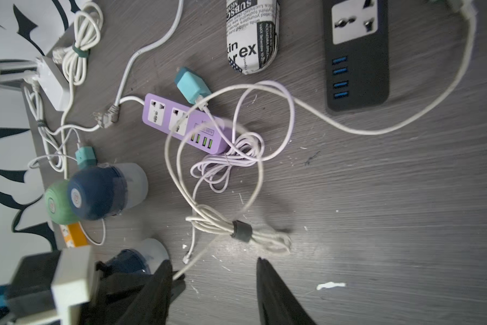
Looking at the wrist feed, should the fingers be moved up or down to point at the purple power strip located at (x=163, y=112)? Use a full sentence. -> In the camera picture, the jaws need to travel toward the purple power strip located at (x=163, y=112) by going up.
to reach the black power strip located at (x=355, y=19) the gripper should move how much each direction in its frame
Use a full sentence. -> Seen from the gripper's frame, the fingertips reach the black power strip located at (x=355, y=19) by moving 12.6 cm right, 12.5 cm up and 14.7 cm forward.
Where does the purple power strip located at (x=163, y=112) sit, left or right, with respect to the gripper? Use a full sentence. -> Horizontally, the purple power strip located at (x=163, y=112) is offset from the gripper to the left.
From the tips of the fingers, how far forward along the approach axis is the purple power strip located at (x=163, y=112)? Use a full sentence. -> Moving straight along its axis, the tool tip reaches the level of the purple power strip located at (x=163, y=112) after 23.9 cm.
